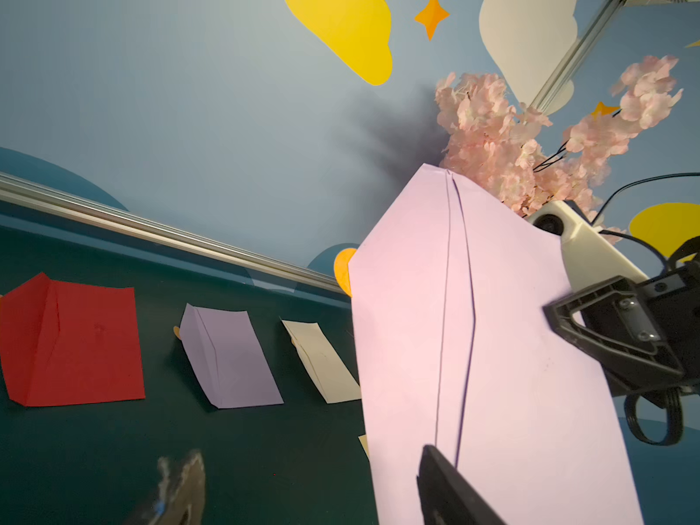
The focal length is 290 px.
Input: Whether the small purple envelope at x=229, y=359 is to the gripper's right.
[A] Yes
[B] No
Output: B
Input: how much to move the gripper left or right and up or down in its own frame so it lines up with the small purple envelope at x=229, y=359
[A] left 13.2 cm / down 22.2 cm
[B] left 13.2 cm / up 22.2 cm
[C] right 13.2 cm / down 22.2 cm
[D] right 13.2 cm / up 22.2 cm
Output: A
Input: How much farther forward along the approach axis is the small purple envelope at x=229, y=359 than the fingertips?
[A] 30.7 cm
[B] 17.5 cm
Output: A
